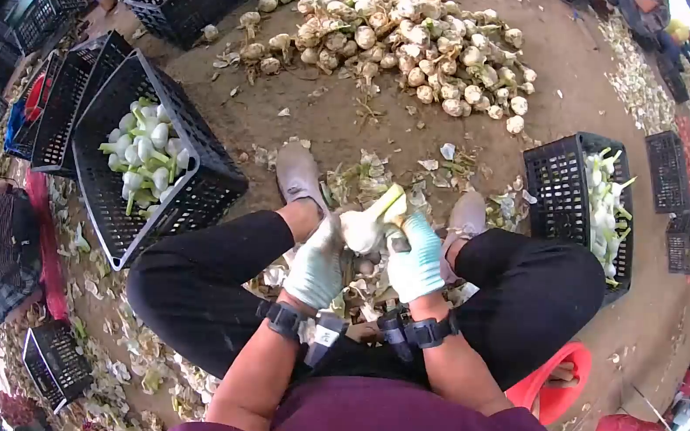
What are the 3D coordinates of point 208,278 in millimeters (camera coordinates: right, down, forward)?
(-192, 86, 336)

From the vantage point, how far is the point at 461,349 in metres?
0.274

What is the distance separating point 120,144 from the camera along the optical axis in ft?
1.671

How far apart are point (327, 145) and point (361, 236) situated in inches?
14.82

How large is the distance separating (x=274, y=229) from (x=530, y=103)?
88.9cm

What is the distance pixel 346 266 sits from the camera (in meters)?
0.343

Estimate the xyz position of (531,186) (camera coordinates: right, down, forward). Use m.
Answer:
(0.541, -0.091, 0.646)

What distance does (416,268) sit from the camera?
282mm

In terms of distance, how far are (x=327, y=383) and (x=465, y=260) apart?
13.53 inches

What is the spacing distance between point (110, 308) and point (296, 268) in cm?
80.7

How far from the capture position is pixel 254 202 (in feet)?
2.018

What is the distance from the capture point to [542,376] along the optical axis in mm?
429

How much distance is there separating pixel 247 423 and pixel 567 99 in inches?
50.76

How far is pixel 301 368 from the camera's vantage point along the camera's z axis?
290mm

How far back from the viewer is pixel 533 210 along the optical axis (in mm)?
648

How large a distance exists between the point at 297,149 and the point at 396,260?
377 mm

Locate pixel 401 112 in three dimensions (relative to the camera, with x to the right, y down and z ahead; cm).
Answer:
(14.1, -26.5, 64.3)

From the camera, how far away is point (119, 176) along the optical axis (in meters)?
0.511
